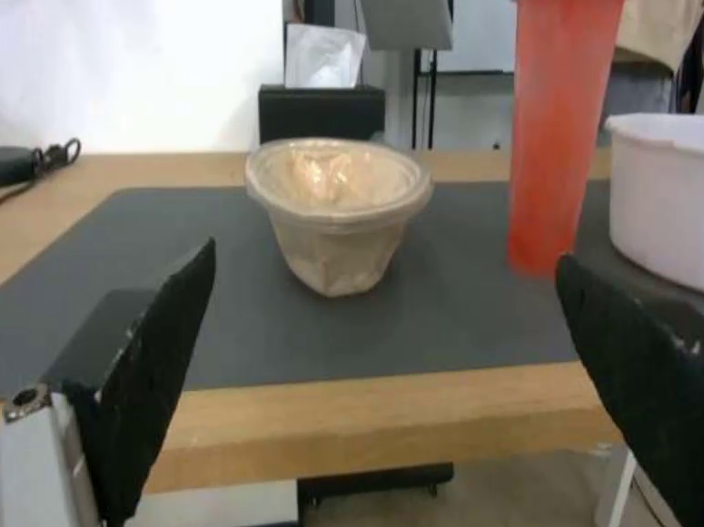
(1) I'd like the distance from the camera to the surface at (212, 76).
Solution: I'd estimate 78.3 cm.
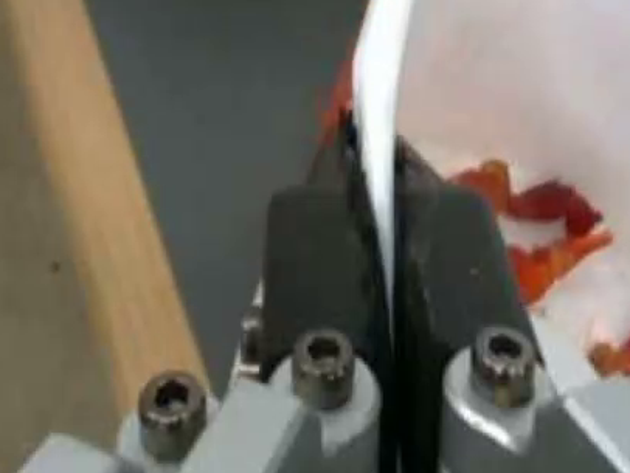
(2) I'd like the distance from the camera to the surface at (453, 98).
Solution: I'd estimate 20.4 cm.
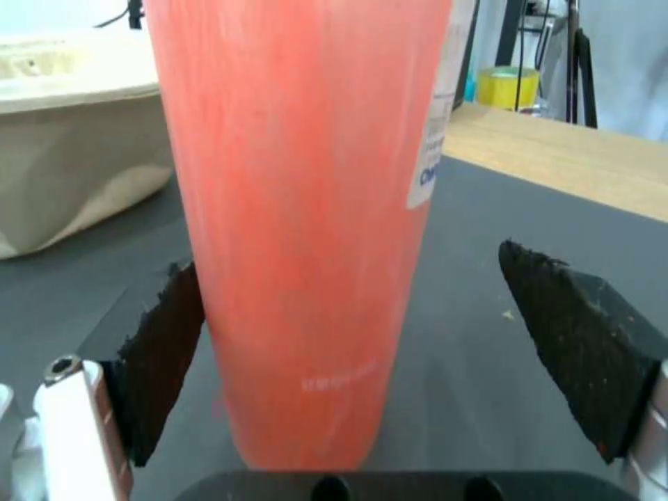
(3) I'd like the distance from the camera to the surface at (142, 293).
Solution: I'd estimate 8.8 cm.
